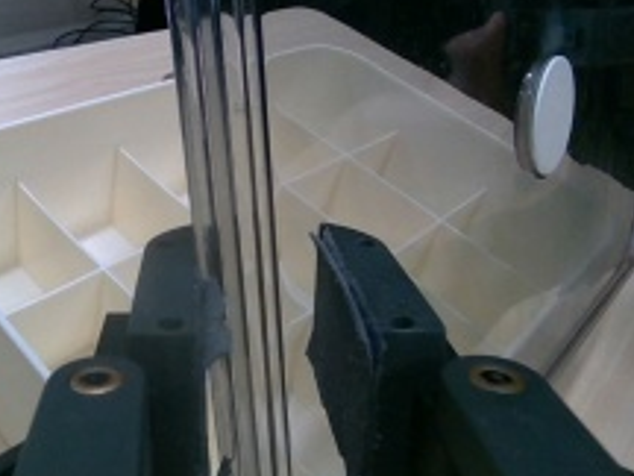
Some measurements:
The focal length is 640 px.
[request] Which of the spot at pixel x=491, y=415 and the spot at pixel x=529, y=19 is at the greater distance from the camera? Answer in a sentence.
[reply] That's the spot at pixel x=529, y=19.
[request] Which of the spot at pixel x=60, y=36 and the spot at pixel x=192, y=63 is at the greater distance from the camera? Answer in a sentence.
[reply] That's the spot at pixel x=60, y=36.
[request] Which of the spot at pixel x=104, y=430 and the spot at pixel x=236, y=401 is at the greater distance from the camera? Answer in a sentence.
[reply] That's the spot at pixel x=236, y=401.
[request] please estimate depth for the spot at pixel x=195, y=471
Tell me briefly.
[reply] Roughly 8.0 cm from the viewpoint.
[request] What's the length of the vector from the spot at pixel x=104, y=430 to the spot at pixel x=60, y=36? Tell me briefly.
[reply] Roughly 195.3 cm in a straight line.
